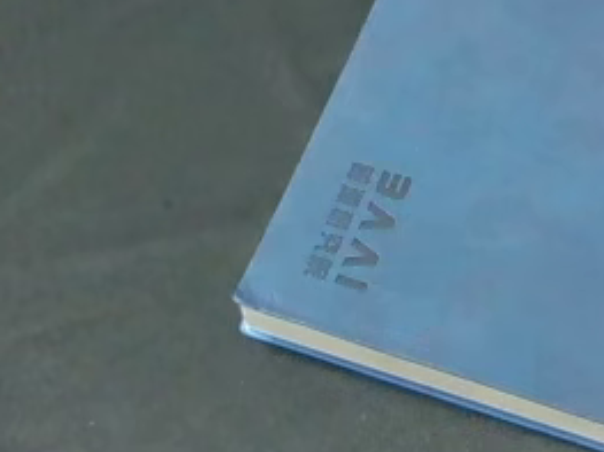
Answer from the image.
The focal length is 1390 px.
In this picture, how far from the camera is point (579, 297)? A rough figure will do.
37 cm
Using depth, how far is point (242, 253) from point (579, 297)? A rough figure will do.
10 cm
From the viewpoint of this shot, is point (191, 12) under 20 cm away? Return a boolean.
false
